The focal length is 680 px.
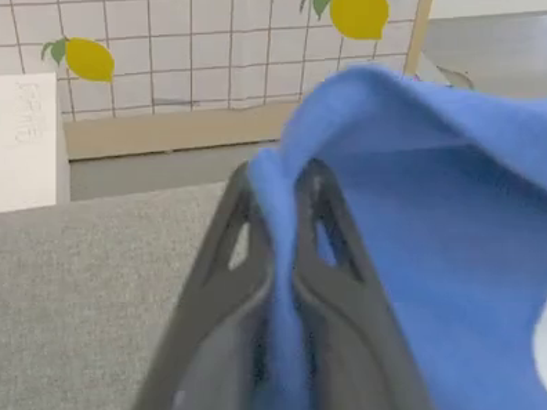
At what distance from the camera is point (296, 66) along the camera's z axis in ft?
2.89

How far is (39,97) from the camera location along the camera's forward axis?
2.498 feet

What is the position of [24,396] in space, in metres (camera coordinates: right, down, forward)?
(-0.093, 0.071, 0.257)

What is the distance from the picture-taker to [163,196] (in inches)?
13.83

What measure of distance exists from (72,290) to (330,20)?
24.76 inches

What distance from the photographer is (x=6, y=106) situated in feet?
2.44

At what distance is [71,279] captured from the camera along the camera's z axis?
0.993 feet

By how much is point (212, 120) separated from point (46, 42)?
24.1 cm

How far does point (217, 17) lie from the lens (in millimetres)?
799

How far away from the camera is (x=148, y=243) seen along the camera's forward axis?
32.2 centimetres

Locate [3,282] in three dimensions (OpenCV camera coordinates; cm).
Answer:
(-11.9, 3.4, 30.0)

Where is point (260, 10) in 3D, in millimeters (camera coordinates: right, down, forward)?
(-18, -238, 808)

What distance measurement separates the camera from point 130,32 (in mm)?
785

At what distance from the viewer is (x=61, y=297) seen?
29.4 centimetres
